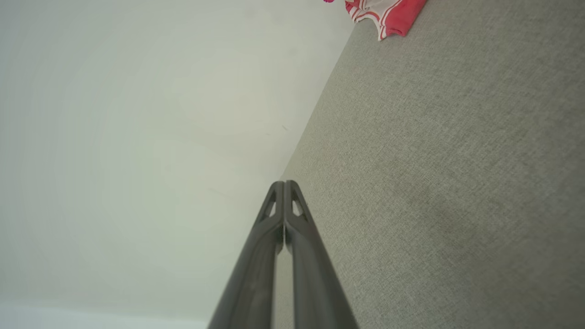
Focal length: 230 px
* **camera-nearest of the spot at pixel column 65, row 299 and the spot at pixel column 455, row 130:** the spot at pixel column 455, row 130
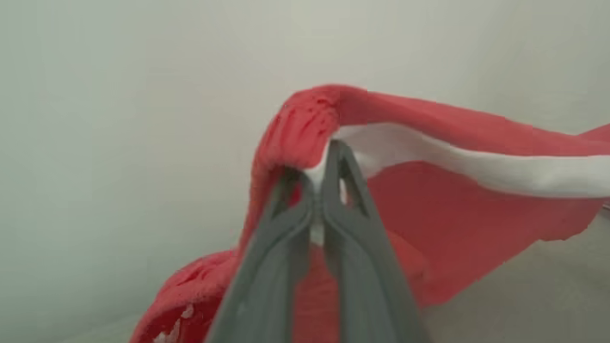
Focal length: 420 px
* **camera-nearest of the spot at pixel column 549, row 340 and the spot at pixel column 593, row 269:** the spot at pixel column 549, row 340
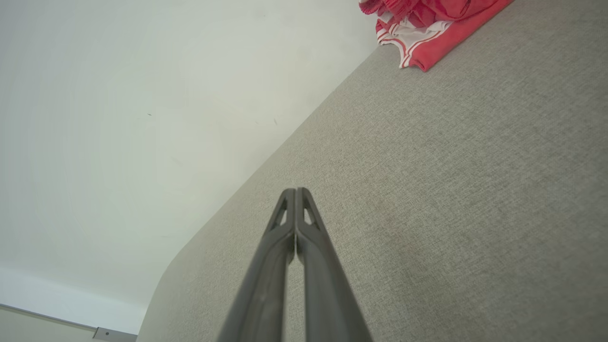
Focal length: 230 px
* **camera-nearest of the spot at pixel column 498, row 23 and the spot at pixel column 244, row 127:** the spot at pixel column 498, row 23
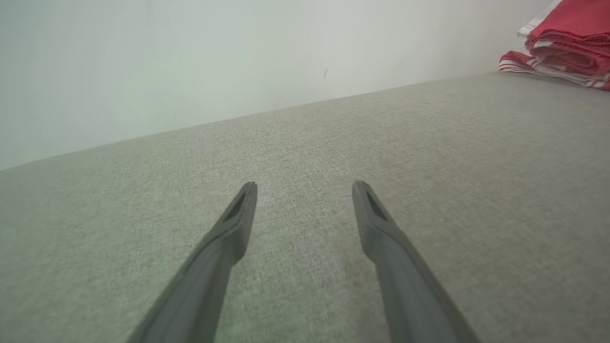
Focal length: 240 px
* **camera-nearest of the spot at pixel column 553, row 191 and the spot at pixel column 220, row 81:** the spot at pixel column 553, row 191
